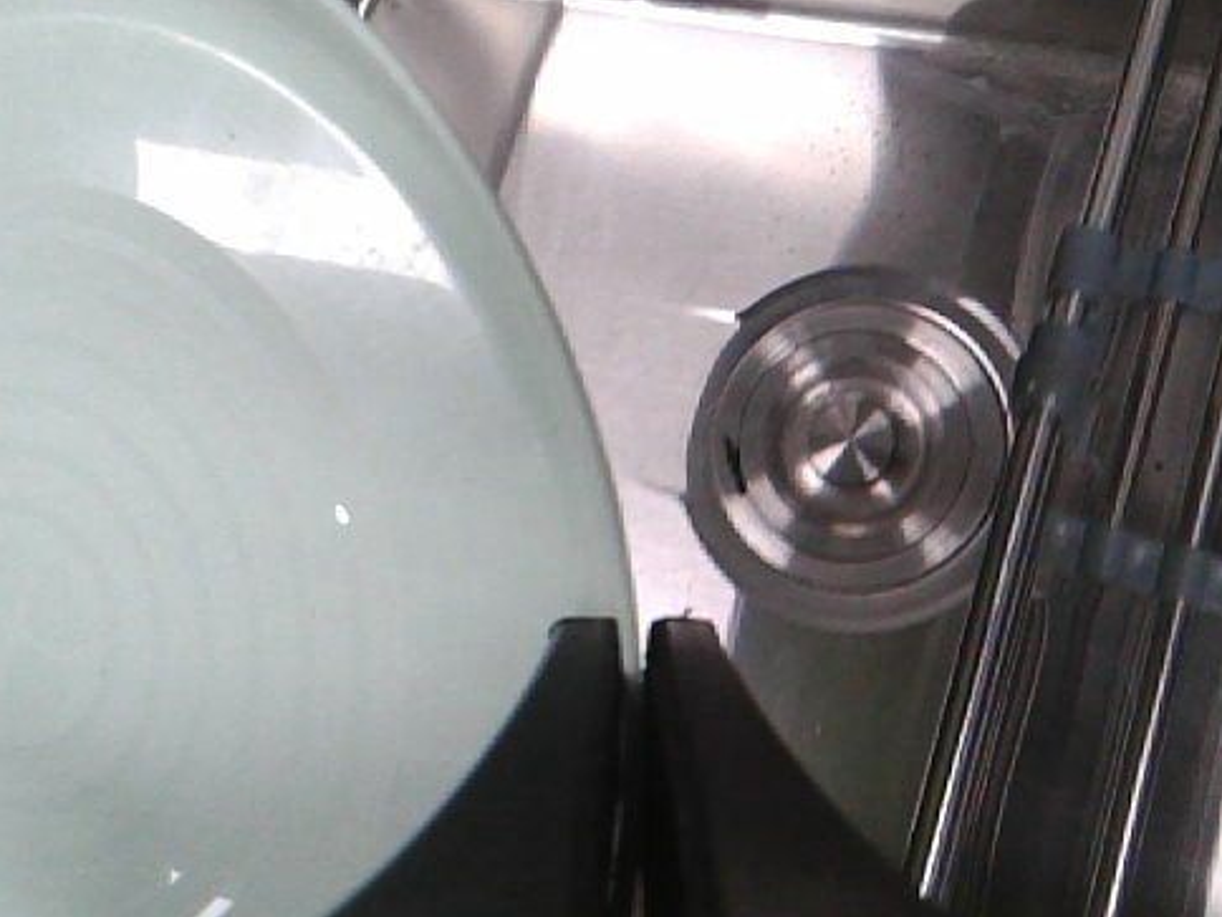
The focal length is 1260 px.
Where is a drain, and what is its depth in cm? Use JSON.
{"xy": [849, 438], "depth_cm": 47.8}
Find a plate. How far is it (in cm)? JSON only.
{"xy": [220, 486], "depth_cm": 16.7}
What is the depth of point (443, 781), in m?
0.16
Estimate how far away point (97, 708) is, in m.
0.17
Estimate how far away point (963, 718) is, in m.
0.26
